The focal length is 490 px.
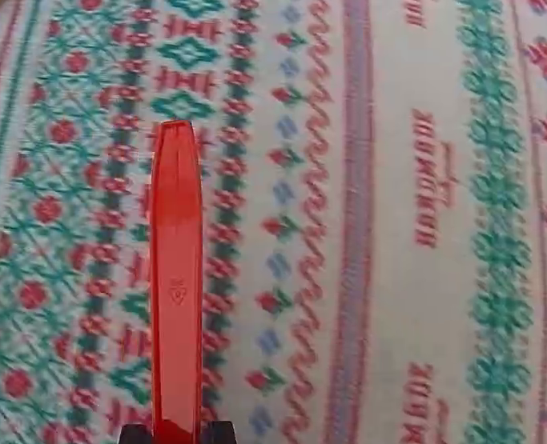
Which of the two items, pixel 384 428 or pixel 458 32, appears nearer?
pixel 384 428

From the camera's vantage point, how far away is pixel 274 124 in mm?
150

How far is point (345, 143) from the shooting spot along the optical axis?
0.499ft

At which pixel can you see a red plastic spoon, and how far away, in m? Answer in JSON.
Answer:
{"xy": [177, 271], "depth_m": 0.109}

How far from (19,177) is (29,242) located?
18 mm

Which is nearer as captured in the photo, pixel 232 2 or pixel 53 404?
pixel 53 404

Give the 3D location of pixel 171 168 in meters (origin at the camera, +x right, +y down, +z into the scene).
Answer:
(-0.020, -0.011, 0.113)

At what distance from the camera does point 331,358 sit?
134mm

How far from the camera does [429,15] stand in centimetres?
17.1

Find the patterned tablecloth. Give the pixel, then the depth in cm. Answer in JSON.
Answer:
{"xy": [458, 142], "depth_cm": 15.8}

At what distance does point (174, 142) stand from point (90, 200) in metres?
0.035

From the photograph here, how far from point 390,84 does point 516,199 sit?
0.049m

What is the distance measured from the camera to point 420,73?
6.43 inches

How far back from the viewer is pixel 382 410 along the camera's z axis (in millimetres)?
132

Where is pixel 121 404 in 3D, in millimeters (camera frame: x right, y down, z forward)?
(-34, 42, 124)

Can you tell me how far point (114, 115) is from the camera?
5.67 inches

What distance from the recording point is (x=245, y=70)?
154 mm

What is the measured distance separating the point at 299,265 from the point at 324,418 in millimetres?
37
